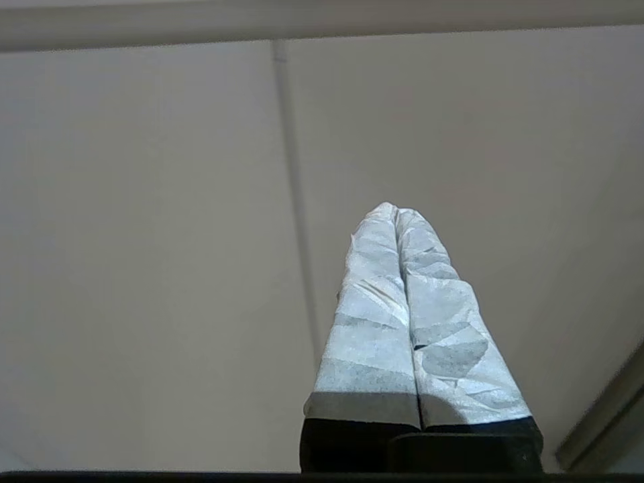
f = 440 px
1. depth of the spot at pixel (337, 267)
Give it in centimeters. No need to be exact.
47
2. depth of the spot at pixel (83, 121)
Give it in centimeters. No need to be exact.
33
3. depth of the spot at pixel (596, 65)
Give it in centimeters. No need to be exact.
35
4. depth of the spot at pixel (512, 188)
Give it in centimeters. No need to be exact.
42
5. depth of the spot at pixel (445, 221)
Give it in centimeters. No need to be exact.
44
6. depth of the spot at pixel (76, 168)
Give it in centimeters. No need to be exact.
35
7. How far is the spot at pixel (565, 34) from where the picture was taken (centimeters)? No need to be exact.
33
